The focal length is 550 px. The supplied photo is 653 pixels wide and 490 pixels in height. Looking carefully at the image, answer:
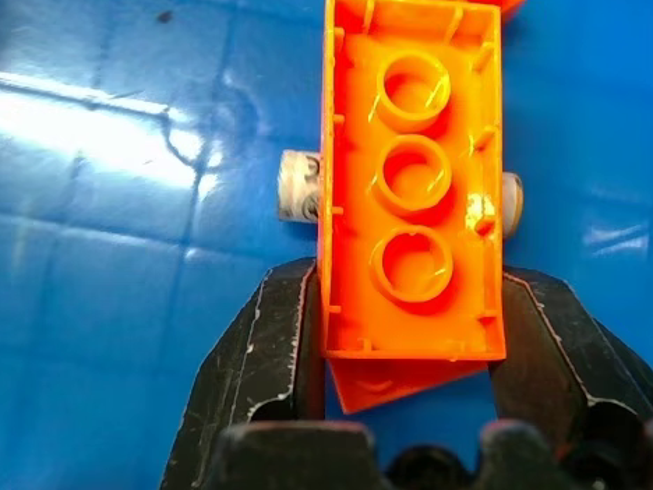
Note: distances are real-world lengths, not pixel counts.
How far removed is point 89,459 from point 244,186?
0.193 feet

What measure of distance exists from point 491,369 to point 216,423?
0.055 metres

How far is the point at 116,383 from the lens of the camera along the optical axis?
0.344 ft

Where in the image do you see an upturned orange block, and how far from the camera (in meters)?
[413, 214], 0.096 meters

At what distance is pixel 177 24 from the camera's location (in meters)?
0.119

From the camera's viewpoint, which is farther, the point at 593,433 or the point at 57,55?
the point at 57,55

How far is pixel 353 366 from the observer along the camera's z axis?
98 mm

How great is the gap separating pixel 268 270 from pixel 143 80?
0.048 meters

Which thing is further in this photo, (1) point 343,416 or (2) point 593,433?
(1) point 343,416

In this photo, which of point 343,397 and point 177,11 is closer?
point 343,397

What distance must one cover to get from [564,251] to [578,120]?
31 mm

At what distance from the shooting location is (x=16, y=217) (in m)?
0.110

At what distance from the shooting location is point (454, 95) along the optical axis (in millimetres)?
104

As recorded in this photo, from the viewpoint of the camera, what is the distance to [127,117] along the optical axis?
11.5 cm

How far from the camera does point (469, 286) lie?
0.096m

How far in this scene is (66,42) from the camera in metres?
0.117

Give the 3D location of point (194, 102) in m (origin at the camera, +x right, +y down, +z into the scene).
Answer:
(-0.027, -0.029, 0.116)

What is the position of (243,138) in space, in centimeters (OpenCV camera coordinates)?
(-1.6, -2.1, 11.2)
